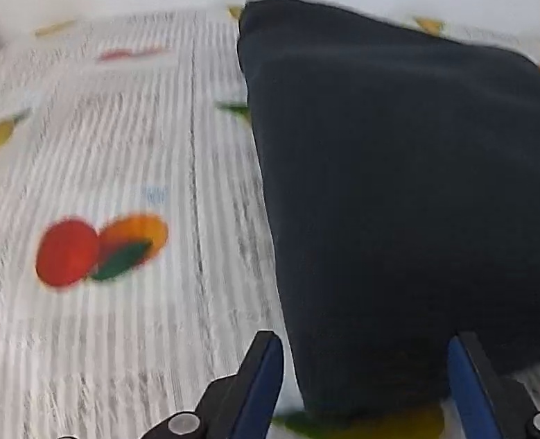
The spot at pixel x=290, y=220 nearer to the lens than the spot at pixel x=127, y=86? Yes.
In this image, which is closer: the spot at pixel x=129, y=7 or the spot at pixel x=49, y=202? spot at pixel x=49, y=202
Estimate how far the spot at pixel x=511, y=308 lies from the spot at pixel x=290, y=220 in the physical scene. Give it in millimeters. Roughly is fine. 99
How far from the spot at pixel x=395, y=394 is the spot at pixel x=242, y=180 in millimeters? Roughly is fine. 173
Which is the closer of the two, the spot at pixel x=242, y=180 or the spot at pixel x=511, y=308? spot at pixel x=511, y=308
Please report the distance between the lens and the spot at pixel x=395, y=394. Give it in millimeters. Roughly is fine. 135
Based on this photo, what's the distance between the spot at pixel x=49, y=202 and the spot at pixel x=129, y=7 in millimeters? Roughly is fine. 331
